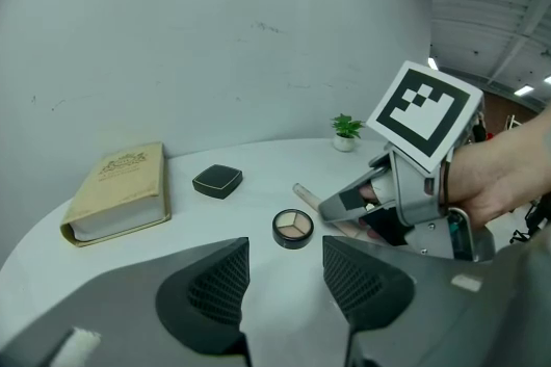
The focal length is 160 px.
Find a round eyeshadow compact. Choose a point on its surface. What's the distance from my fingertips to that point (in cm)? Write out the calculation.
Where the fingertips would meet: pixel (299, 236), depth: about 11.0 cm
Round eyeshadow compact: pixel (293, 226), depth: about 17.9 cm
Forward = object depth - fingertip depth = 17.9 - 11.0 = 6.9 cm
Right of the fingertips: about -0.2 cm
Down from the fingertips: about 2.0 cm
Distance = sqrt(forward^2 + right^2 + down^2) = sqrt(6.9^2 + (-0.2)^2 + 2.0^2) = 7.2 cm
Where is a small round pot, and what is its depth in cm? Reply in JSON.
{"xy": [344, 145], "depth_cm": 41.7}
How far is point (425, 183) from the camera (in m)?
0.08
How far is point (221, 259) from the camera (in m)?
0.07
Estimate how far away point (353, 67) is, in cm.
56.0
